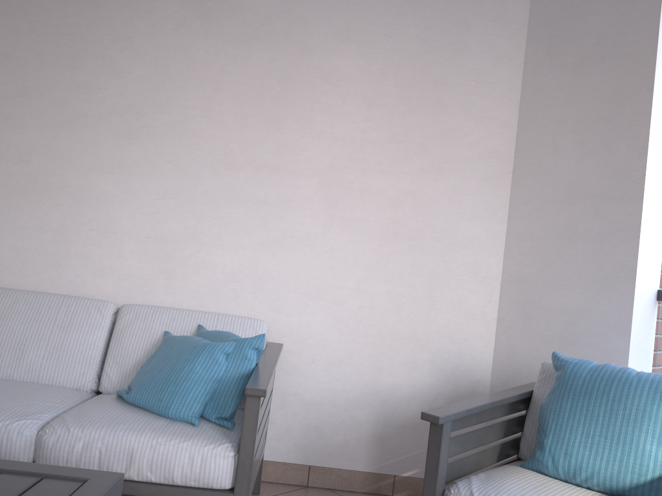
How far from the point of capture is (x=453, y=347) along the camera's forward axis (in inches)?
107

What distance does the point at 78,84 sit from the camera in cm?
274

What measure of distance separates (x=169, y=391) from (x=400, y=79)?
1768 millimetres

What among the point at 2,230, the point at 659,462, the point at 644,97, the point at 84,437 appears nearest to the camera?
the point at 659,462

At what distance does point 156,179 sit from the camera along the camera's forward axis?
8.93ft

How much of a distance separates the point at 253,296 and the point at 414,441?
1015 millimetres

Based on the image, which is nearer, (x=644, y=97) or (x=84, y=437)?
(x=84, y=437)

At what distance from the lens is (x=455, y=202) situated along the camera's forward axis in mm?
2751

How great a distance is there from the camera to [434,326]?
2.72 metres

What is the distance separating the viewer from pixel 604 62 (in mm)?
2524

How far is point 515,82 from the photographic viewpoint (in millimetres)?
2788

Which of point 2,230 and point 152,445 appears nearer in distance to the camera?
point 152,445

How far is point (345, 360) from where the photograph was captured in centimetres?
270

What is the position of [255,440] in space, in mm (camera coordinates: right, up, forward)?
(-247, -632, 1878)

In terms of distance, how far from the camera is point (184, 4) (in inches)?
109

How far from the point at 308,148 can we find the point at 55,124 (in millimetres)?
1206

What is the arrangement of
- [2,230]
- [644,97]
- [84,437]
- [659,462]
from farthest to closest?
1. [2,230]
2. [644,97]
3. [84,437]
4. [659,462]

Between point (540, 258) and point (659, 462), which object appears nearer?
point (659, 462)

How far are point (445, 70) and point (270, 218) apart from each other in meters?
1.11

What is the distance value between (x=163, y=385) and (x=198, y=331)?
1.20 ft

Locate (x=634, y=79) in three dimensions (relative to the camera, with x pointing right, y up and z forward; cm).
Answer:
(129, 72, 243)

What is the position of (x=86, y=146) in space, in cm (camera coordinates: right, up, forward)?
(-116, 48, 272)

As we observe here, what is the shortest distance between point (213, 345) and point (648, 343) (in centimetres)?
186
